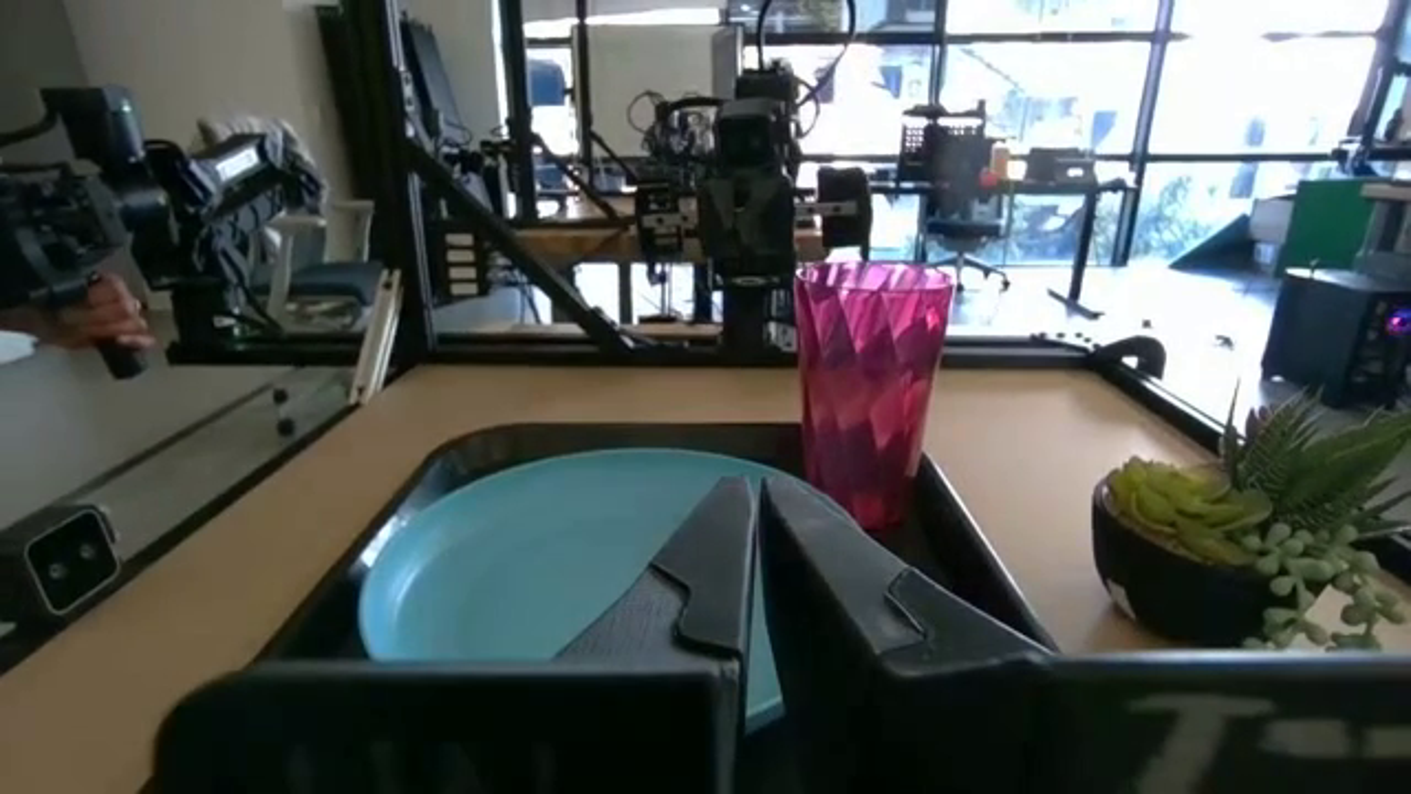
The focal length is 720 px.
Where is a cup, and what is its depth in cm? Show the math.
Pixel: (869, 305)
Edge pixels: (800, 381), (927, 406)
Span in pixels = sqrt((927 - 800)^2 + (406 - 381)^2) = 129 px
Real span: about 7.3 cm
Depth = focal length * real span / span in pixels = 720 * 7.3 / 129 = 40.7 cm
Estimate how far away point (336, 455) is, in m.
0.58
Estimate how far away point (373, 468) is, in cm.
55.6
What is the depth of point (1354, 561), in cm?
31.4
